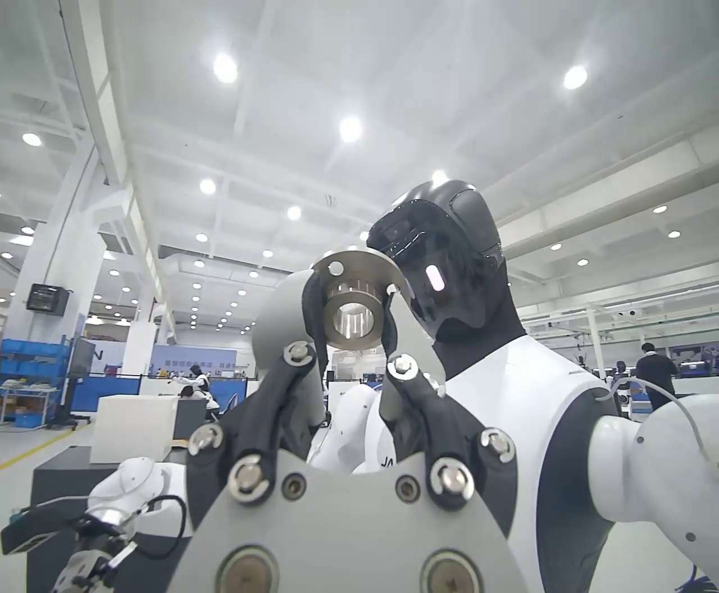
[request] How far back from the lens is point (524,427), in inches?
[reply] ~9.7 in
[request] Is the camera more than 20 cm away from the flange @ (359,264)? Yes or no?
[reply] no
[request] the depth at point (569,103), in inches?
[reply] ~148.7 in
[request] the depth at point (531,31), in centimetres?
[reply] ~309.2 cm
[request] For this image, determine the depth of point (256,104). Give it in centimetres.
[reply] ~398.5 cm
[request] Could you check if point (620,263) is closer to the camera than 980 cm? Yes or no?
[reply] yes
